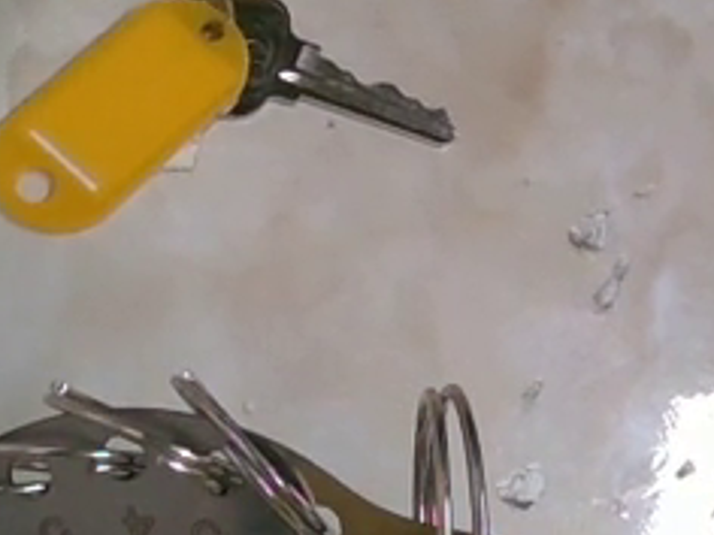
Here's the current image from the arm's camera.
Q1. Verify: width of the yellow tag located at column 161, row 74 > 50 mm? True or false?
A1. false

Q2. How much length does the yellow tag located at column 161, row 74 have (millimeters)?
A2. 50 mm

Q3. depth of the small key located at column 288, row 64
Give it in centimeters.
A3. 20.7 cm

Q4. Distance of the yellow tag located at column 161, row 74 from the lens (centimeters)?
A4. 19.7 cm

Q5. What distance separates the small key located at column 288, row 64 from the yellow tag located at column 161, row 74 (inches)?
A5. 0.9 in

